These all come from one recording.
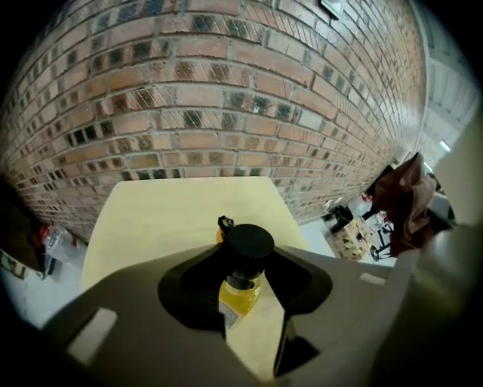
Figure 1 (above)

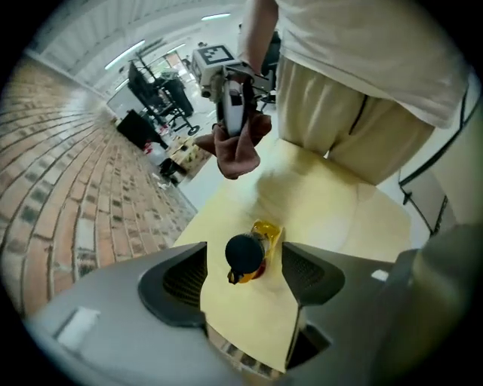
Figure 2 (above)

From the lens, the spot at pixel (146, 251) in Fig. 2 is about 311 mm away.
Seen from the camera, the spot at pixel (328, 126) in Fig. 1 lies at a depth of 371 mm.
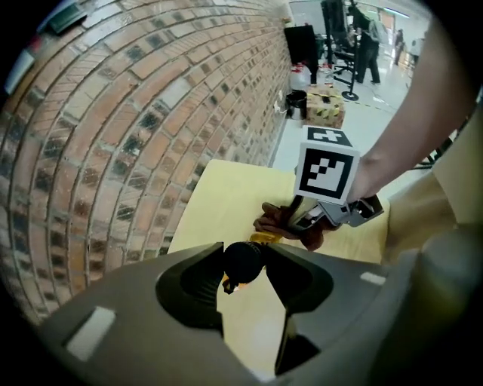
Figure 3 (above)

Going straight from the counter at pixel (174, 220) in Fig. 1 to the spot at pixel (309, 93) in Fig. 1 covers 550 mm.
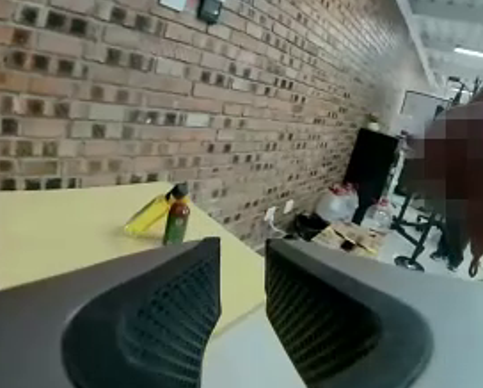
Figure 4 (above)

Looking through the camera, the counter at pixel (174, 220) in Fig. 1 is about 266 mm away.
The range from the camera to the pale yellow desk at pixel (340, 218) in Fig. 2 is 233 mm.
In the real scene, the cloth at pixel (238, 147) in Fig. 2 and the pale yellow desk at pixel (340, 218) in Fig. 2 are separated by 298 mm, point to point.
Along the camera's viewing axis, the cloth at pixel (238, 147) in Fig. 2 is 165 mm out.
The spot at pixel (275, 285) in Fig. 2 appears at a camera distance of 220 mm.
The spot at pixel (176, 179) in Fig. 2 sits 1473 mm from the camera.
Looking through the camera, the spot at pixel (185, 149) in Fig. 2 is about 1339 mm away.
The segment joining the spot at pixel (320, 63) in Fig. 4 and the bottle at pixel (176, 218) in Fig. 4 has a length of 1368 mm.
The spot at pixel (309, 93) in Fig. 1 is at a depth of 265 mm.
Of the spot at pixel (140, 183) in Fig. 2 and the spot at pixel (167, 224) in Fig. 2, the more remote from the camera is the spot at pixel (140, 183) in Fig. 2.
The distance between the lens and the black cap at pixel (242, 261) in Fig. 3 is 87 mm.
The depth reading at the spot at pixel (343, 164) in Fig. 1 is 598 mm.
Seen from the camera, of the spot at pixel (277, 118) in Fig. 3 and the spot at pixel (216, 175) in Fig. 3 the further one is the spot at pixel (277, 118) in Fig. 3.
